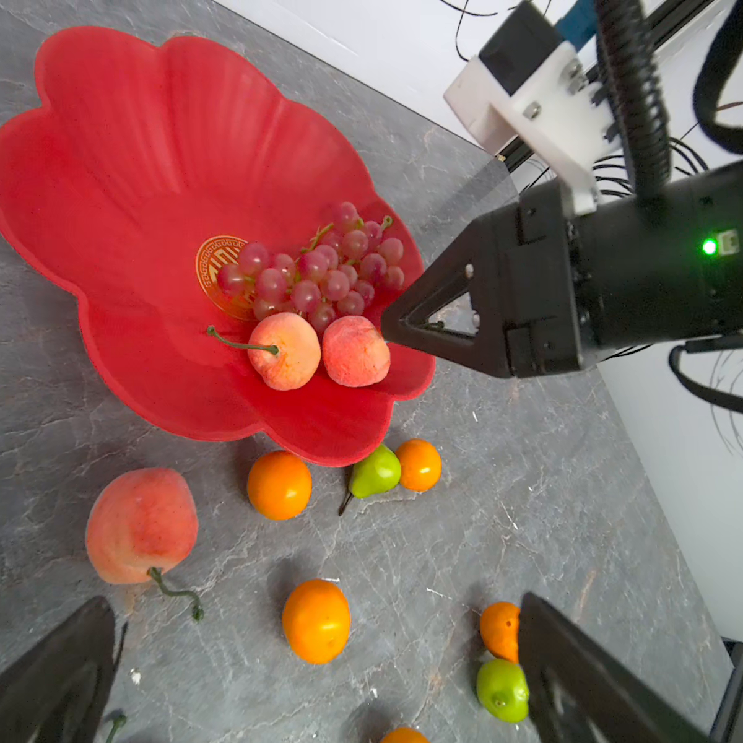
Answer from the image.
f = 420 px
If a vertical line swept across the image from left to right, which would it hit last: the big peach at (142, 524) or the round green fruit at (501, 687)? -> the round green fruit
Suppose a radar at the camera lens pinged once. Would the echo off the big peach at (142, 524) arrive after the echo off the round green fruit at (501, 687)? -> no
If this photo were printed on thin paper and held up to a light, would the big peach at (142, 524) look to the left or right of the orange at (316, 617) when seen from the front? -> left
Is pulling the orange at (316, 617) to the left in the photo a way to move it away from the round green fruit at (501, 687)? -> yes
